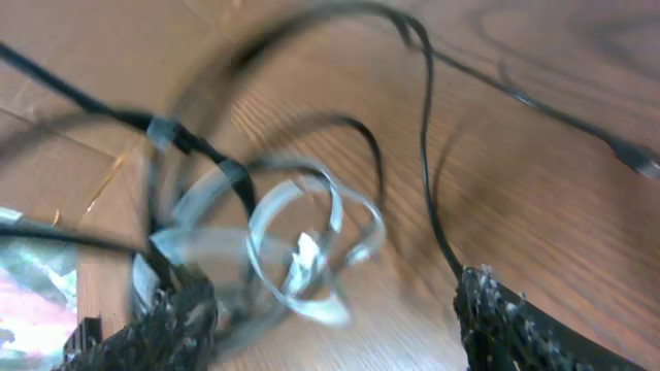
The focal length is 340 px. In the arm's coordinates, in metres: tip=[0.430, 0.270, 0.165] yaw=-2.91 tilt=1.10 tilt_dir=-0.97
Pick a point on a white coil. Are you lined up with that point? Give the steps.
White coil: at (308, 247)
Where the gripper would land if lowered straight down: (481, 354)
Error right in the image ≈ -0.143 m
Error up in the image ≈ 0.104 m
Image right, in the arm's axes = (cos(yaw), sin(yaw)) = (cos(-2.91), sin(-2.91)) = (-0.973, -0.230)
Image up, in the arm's axes = (-sin(yaw), cos(yaw)) = (0.230, -0.973)
Move = error right × image right + error up × image up = -0.143 × (-0.973, -0.230) + 0.104 × (0.230, -0.973) = (0.163, -0.068) m
New position = tip + move = (0.430, 0.270) + (0.163, -0.068) = (0.593, 0.202) m
Distance to move = √(0.163² + (-0.068)²) = 0.177 m
Lined up (within 0.02 m)? 0.177 ≥ 0.02, so no
